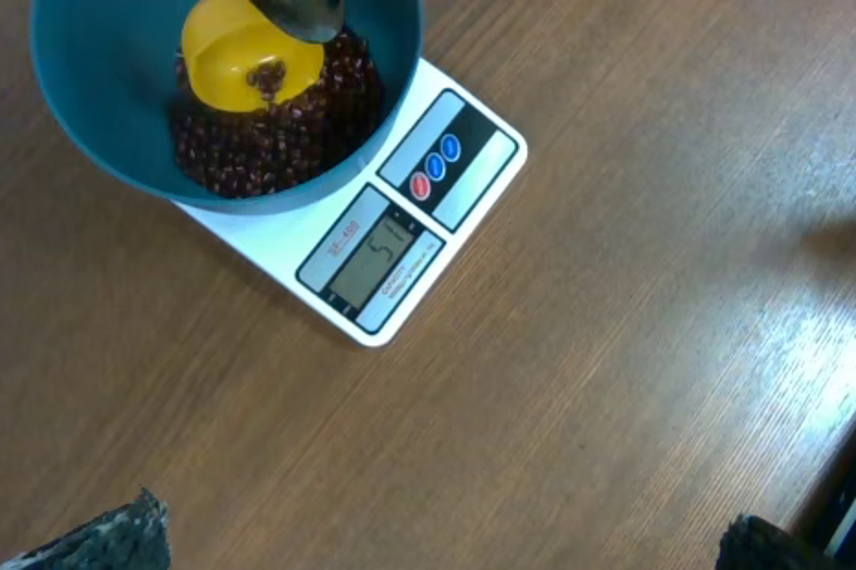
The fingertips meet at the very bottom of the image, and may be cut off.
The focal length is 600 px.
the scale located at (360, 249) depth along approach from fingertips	9.6 in
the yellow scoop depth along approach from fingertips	8.9 in
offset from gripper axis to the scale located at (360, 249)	left 2.0 in and down 1.2 in
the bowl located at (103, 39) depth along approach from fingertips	9.9 in
